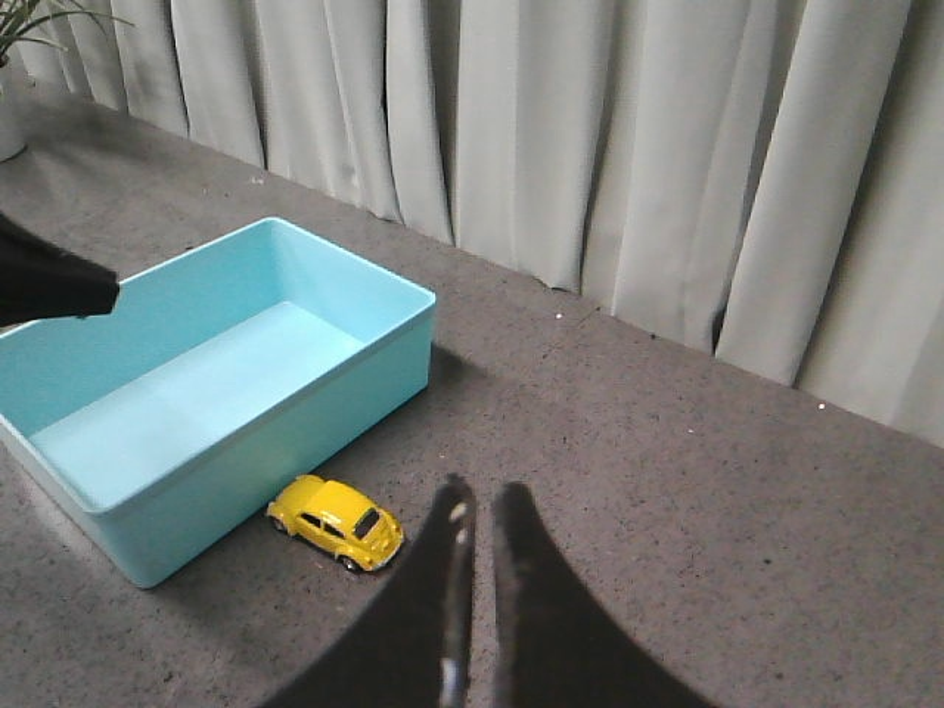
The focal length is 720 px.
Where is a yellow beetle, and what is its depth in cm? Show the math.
Position in the image: (326, 512)
Endpoints: (321, 547), (354, 490)
Size in the image = √((354 − 321)² + (547 − 490)²) = 66 px
Actual size ≈ 4.7 cm
Depth = focal length × actual size / size in the image = 720 × 4.7 / 66 = 51.3 cm
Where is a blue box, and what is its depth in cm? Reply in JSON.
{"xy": [162, 416], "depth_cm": 65.5}
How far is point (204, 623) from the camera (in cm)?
50.0
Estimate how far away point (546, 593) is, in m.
0.079
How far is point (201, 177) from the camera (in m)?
1.053
